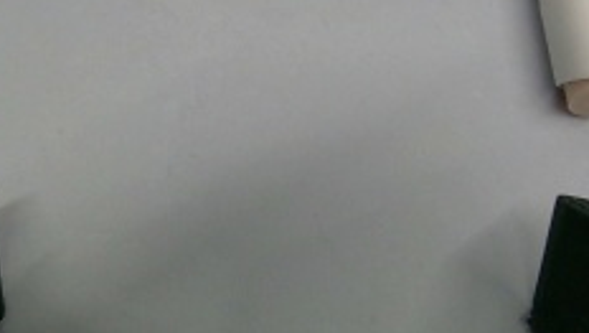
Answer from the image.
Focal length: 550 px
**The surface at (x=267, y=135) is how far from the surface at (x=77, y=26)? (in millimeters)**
54

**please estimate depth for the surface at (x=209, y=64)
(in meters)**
0.124

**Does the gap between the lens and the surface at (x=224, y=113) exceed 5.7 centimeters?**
Yes

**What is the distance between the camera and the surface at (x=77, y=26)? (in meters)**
0.126

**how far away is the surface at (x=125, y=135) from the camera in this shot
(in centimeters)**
11.4

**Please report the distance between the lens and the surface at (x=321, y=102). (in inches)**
4.8

